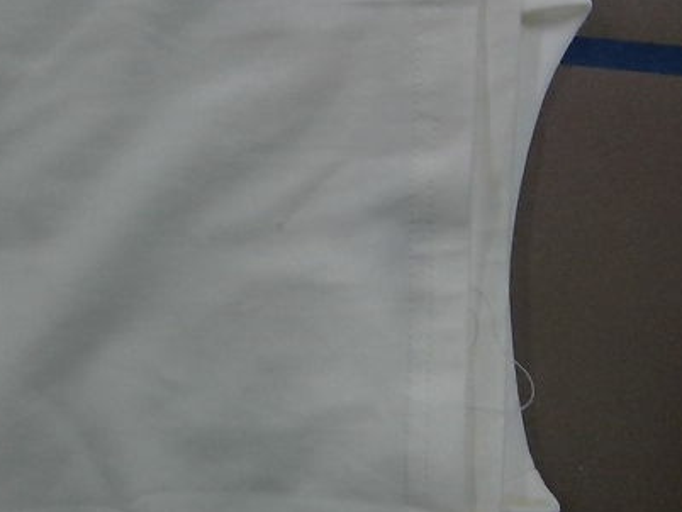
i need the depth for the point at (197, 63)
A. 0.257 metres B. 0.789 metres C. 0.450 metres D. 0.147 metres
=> A
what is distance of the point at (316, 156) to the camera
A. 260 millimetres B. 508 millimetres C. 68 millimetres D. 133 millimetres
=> A
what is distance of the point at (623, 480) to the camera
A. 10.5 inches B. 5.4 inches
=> A
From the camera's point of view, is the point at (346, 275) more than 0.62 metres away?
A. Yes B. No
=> B
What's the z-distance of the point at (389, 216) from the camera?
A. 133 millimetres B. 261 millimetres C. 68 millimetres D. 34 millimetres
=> B
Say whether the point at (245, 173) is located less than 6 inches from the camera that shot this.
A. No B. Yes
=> A
